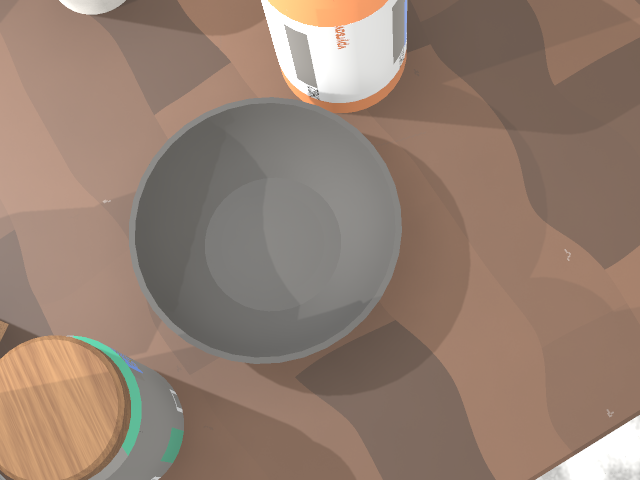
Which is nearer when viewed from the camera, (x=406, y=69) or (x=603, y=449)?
(x=406, y=69)

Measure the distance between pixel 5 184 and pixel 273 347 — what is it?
17.3 cm

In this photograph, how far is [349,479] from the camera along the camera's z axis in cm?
51.5

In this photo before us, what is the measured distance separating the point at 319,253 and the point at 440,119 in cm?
9.4

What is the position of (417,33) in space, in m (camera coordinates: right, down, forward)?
(0.051, -0.109, 0.566)

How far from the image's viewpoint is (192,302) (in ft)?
1.719

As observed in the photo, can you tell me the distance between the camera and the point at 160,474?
510 millimetres

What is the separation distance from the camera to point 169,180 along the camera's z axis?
529 millimetres

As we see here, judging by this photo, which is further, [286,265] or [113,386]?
[286,265]

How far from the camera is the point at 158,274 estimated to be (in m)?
0.518

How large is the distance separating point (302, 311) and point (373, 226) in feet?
0.179

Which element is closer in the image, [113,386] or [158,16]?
[113,386]

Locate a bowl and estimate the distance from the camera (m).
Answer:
(265, 230), 0.543 m

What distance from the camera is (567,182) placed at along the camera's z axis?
1.774ft

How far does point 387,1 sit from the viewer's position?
45.7 centimetres

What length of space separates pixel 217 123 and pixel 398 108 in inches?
3.79

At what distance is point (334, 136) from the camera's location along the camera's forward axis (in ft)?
1.724

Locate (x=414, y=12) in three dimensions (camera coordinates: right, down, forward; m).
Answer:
(0.050, -0.120, 0.569)
